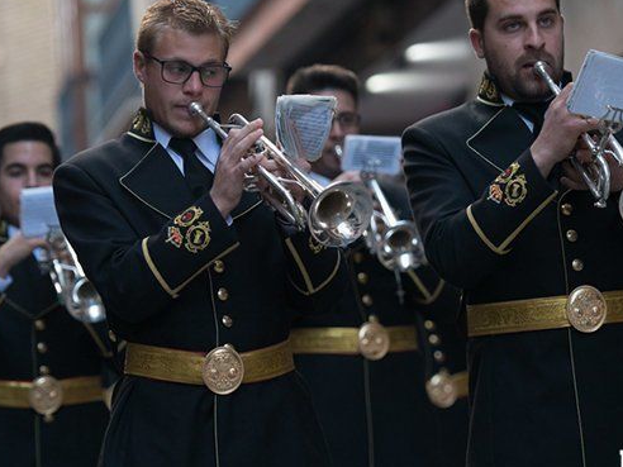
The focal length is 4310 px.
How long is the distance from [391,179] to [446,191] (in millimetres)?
6525

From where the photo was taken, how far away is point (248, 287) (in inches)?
463

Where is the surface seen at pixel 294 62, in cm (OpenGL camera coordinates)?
(-18, 176, -4438)

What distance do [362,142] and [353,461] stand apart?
4.20ft

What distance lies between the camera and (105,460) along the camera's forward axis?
38.3ft

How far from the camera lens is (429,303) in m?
17.5

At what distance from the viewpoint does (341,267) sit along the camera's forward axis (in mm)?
12039

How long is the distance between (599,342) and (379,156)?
237 inches

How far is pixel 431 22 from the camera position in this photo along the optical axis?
38.3 meters

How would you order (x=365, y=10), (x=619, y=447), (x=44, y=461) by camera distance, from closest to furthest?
(x=619, y=447), (x=44, y=461), (x=365, y=10)

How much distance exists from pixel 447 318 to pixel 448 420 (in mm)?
961

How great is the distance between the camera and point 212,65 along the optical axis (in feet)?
39.0

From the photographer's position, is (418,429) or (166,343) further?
(418,429)

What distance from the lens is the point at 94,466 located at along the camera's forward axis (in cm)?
1707

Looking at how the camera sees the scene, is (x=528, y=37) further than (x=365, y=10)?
No

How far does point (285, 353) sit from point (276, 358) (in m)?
0.10

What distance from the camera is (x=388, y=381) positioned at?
57.3 ft

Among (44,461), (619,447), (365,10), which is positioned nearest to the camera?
(619,447)

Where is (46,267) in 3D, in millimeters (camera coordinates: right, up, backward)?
(-1023, -132, -16617)

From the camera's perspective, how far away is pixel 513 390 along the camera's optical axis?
1129 centimetres

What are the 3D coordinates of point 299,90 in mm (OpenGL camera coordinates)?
(-51, 604, -18173)

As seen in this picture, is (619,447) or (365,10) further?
(365,10)

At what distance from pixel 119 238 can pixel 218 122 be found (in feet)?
1.61
